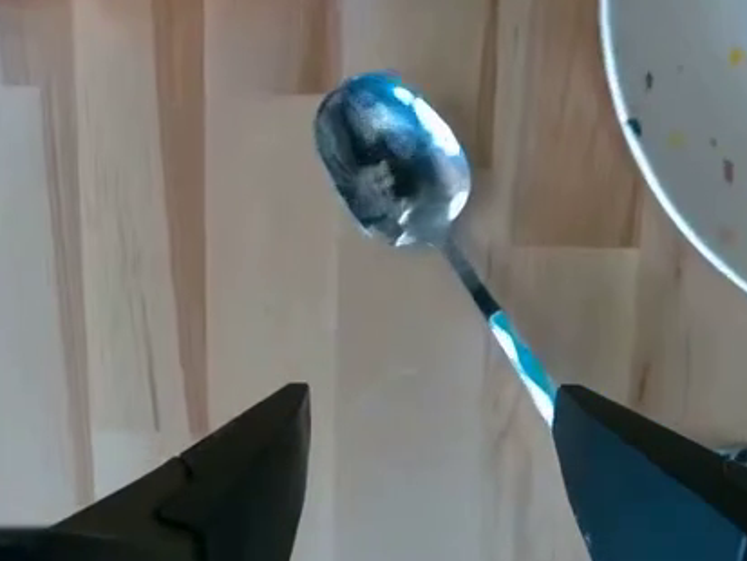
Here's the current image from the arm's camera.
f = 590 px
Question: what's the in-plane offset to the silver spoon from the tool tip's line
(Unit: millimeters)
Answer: 10 millimetres left; 41 millimetres up

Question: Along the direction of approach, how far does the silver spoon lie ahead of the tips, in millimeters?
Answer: about 74 millimetres

